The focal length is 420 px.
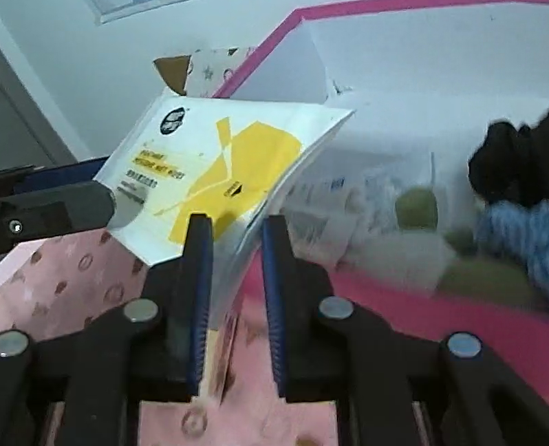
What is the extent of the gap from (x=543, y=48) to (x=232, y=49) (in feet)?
1.239

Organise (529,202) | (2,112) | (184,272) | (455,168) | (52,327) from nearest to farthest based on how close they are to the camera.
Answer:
(184,272), (529,202), (455,168), (52,327), (2,112)

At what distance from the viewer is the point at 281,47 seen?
35.3 centimetres

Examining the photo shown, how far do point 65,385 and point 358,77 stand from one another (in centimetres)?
38.1

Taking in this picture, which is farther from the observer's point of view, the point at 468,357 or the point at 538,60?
the point at 538,60

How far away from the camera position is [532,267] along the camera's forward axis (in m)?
0.171

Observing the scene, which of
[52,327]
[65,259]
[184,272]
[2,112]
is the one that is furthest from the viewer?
[2,112]

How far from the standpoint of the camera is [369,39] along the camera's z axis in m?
0.342

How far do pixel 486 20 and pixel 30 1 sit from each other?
0.972 m

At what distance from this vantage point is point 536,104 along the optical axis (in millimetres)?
282

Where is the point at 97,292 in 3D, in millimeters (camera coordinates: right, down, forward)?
(-164, 72, 375)

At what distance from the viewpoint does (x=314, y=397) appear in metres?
0.078

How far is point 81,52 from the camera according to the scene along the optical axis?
0.811 m

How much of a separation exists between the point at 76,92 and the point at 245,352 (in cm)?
98.2

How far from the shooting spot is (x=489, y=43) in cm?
27.1

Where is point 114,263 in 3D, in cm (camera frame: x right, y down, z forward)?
(-15.8, 4.5, 40.5)

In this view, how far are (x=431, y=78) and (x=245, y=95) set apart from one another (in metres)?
0.163

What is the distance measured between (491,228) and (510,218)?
0.012 meters

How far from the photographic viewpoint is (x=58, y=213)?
0.144 meters

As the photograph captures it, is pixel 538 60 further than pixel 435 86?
No

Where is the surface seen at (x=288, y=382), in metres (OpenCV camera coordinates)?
(0.003, 0.030, 0.075)

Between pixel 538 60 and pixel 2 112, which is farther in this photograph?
pixel 2 112

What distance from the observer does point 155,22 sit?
0.569m
